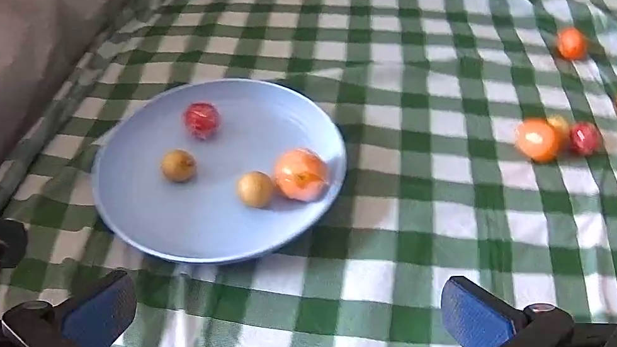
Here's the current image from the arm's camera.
Suppose the picture is drawn on a screen starting at its bottom row. Which shows up first, the red fruit at column 201, row 119 or the larger orange fruit at column 301, row 173? -> The larger orange fruit.
Which side of the larger orange fruit at column 301, row 173, left or right as the camera sees it, would you poke so that it slides closer to the red fruit at column 201, row 119? -> Right.
Suppose an object were set at the exact midpoint of the red fruit at column 201, row 119 and the larger orange fruit at column 301, row 173. Would it show up left of the red fruit at column 201, row 119 in the image? -> No.
